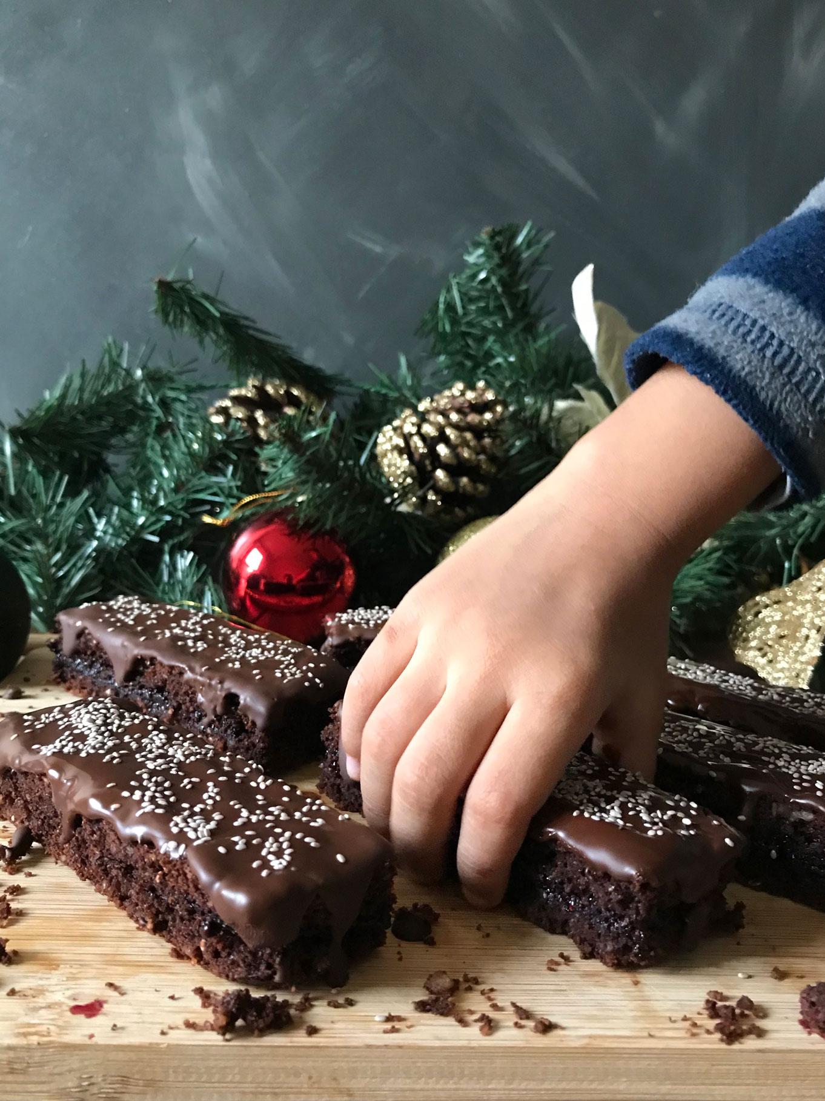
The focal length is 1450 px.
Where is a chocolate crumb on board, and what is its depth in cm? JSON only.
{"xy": [242, 1011], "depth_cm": 31.8}
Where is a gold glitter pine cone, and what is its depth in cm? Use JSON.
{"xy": [443, 451], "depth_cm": 49.3}
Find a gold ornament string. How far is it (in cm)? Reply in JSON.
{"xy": [241, 508], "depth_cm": 50.5}
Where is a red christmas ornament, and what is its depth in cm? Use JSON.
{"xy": [286, 577], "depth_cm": 47.9}
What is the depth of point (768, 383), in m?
0.336
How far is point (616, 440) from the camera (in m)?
0.347
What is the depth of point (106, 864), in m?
0.354
